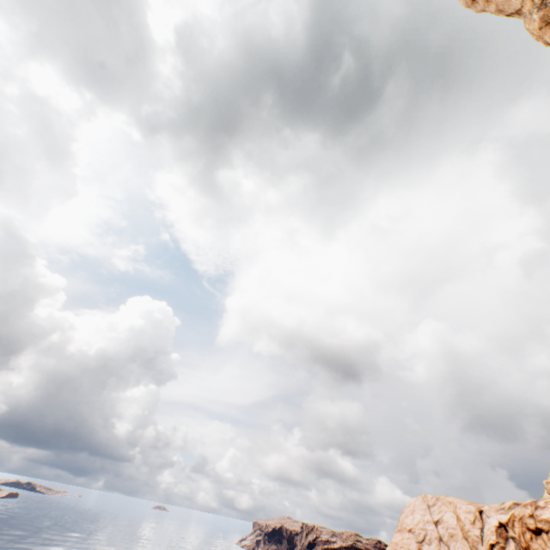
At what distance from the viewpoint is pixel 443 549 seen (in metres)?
65.3

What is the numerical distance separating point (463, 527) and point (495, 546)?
1897 centimetres

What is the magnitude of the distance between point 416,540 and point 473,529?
52.7ft

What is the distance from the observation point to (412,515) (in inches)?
2968

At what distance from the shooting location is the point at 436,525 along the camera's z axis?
229 feet

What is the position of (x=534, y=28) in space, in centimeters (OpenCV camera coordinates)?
(1391, -1318, 1472)

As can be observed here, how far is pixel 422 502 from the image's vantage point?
7712 cm

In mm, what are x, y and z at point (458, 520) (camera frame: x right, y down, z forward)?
(44034, 58884, 66000)

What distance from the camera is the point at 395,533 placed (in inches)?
2953

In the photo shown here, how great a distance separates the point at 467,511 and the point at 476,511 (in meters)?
2.16

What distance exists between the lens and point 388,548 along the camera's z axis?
72312 mm

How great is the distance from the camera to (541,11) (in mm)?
13719

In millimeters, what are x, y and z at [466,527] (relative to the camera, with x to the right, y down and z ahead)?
(44261, 58385, 63656)

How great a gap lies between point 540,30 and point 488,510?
89.6 metres

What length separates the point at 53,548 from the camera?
249 feet

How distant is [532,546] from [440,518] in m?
33.8

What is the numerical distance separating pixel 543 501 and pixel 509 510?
19887 millimetres

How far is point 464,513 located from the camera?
65.5 meters
